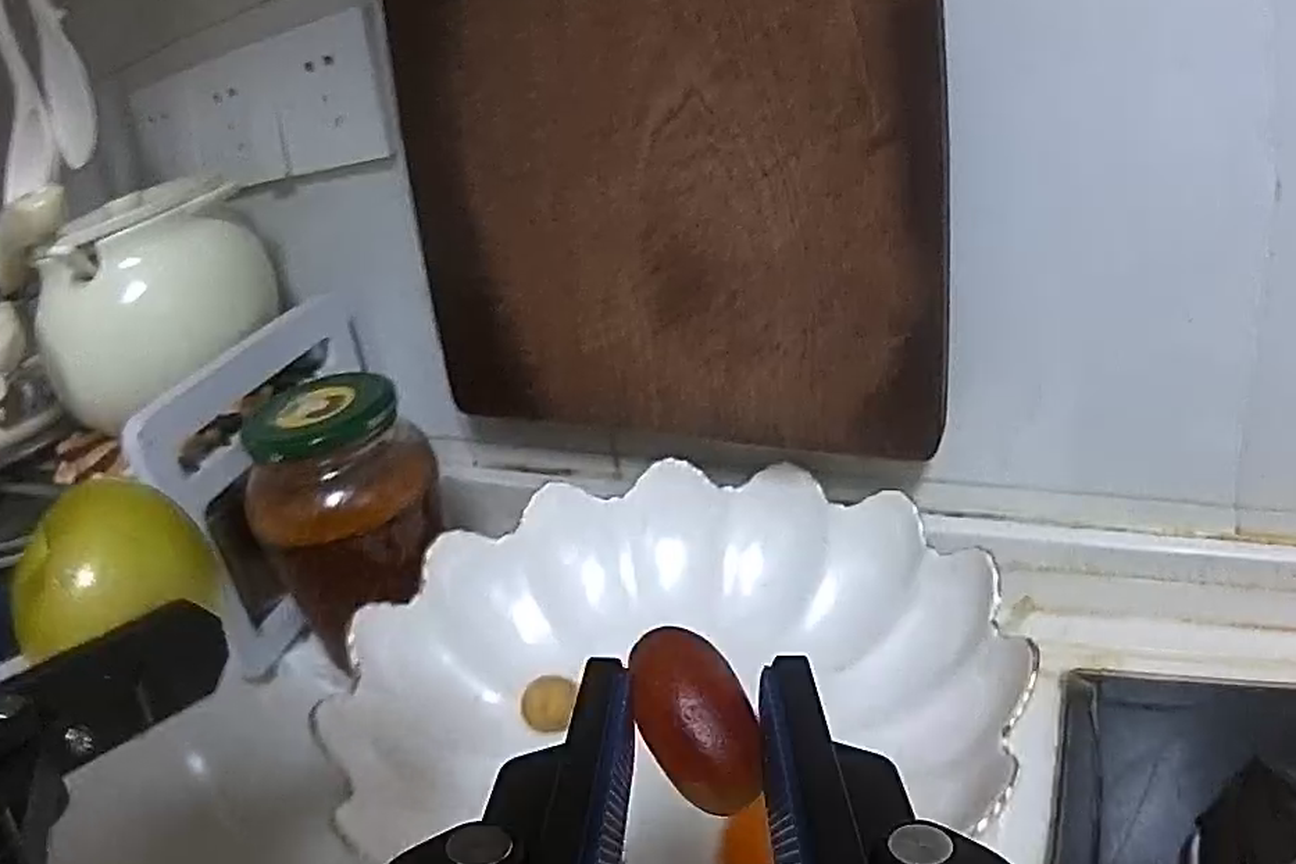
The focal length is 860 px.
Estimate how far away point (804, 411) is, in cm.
39.0
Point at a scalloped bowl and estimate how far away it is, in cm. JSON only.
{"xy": [770, 571], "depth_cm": 43.1}
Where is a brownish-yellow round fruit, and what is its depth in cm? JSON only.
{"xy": [107, 552], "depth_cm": 12.8}
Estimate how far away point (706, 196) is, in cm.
36.1
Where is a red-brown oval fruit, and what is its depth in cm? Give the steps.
Position in the image: (693, 714)
Edges: (651, 631), (740, 810)
Apparent size = √((740 − 651)² + (810 − 631)²) = 200 px
Actual size ≈ 3.0 cm
Distance from the camera = focal length × actual size / apparent size = 860 × 3.0 / 200 = 12.9 cm
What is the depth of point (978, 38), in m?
0.31
